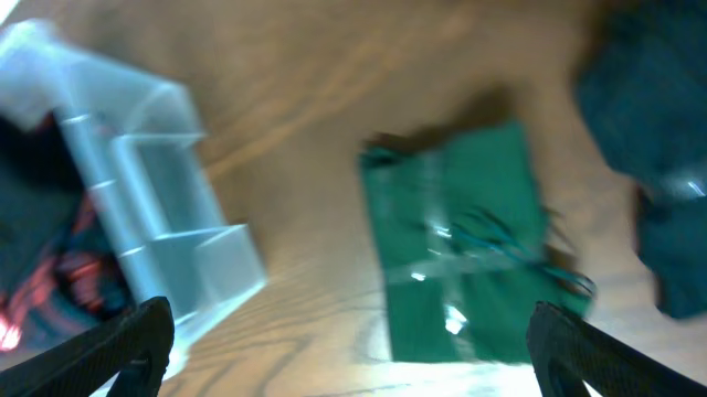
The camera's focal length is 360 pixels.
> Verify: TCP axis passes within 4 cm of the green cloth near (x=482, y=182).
no
